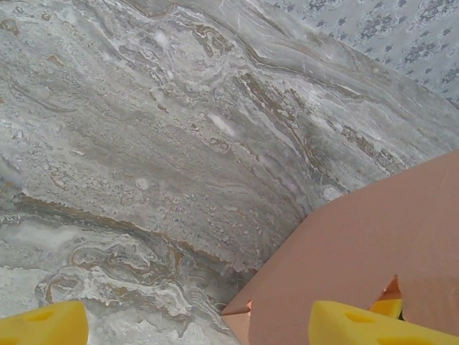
Distance from the claw tips to the paper box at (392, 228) is estimated at 15 cm.
